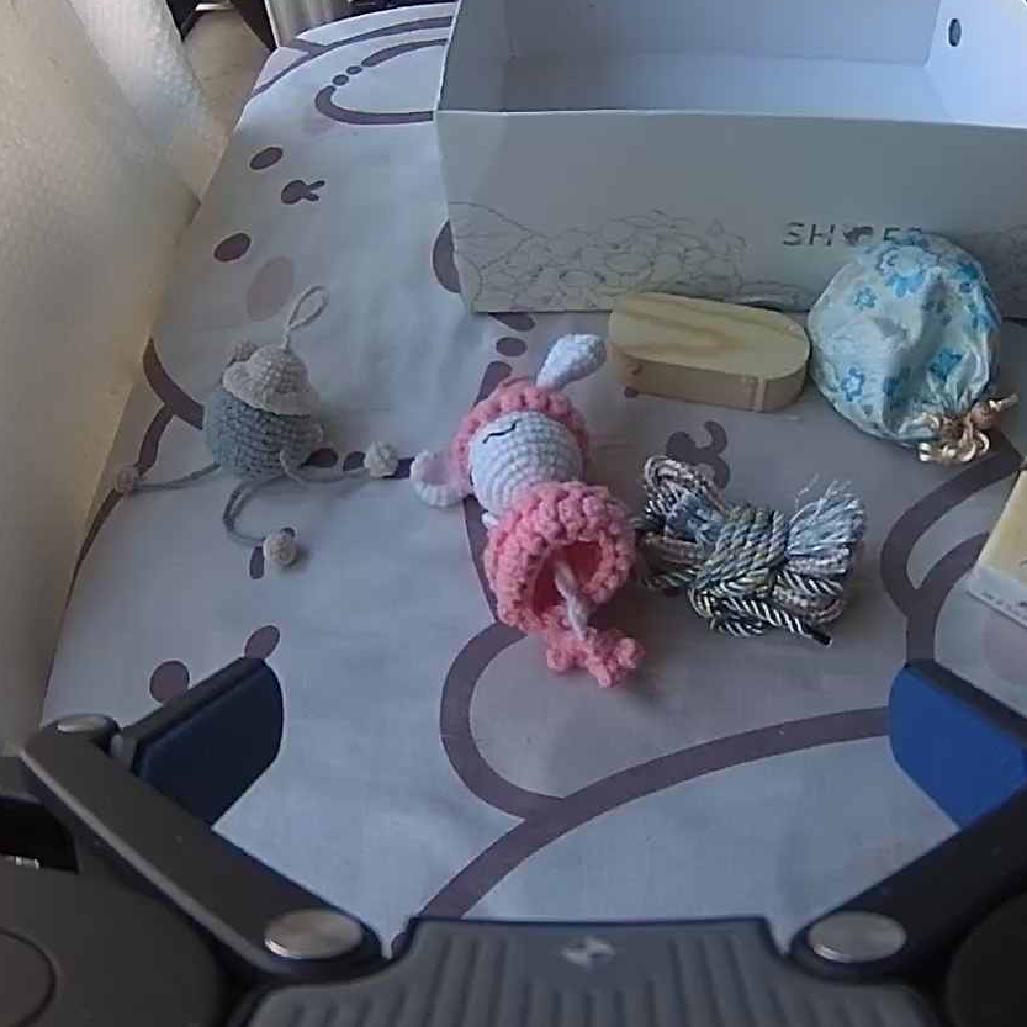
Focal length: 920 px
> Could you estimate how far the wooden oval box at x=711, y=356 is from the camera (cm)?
39.8 centimeters
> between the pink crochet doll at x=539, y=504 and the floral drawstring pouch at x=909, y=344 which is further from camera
The floral drawstring pouch
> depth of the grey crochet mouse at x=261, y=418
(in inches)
14.6 inches
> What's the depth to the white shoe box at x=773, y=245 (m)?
0.403 meters
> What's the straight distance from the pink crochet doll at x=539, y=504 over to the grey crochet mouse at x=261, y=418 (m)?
0.138 meters
